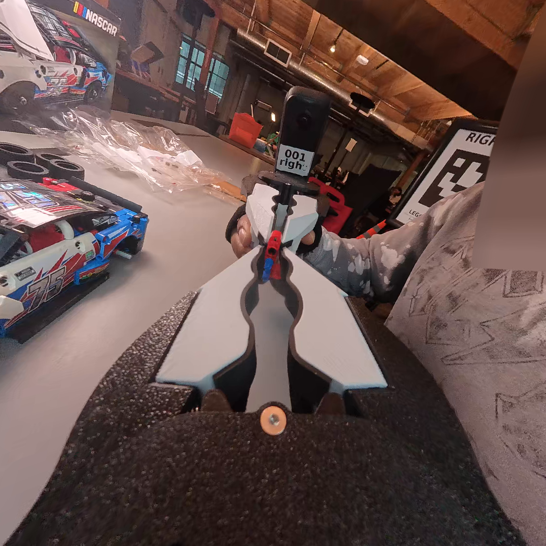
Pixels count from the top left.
Q: Report the depth value at point column 97, row 53.
Options: 10 centimeters | 22 centimeters | 49 centimeters | 5 centimeters
A: 49 centimeters
Q: Point column 532, row 293 to point column 441, row 282, how far?
Options: 8 centimeters | 13 centimeters | 22 centimeters | 5 centimeters
A: 8 centimeters
Q: For this photo, is point column 43, row 72 or point column 532, row 293 closer to the camera?
Options: point column 532, row 293 | point column 43, row 72
A: point column 532, row 293
Q: Camera-to-point column 307, row 182 range?
Options: 17 centimeters | 26 centimeters
A: 26 centimeters
Q: Estimate the distance that separates point column 33, row 295 and point column 97, row 53.
Options: 61 centimeters | 114 centimeters
A: 61 centimeters
Q: Checking: how far is point column 441, row 282 from my camera right now?
Options: 8 centimeters | 15 centimeters | 5 centimeters | 27 centimeters
A: 27 centimeters
Q: Figure out whether point column 336, row 213 or point column 33, row 295 is nearer the camera.
Options: point column 33, row 295 | point column 336, row 213
A: point column 33, row 295
Q: Please estimate how far point column 307, row 182 lies from point column 43, row 72.
Options: 56 centimeters | 117 centimeters
A: 56 centimeters
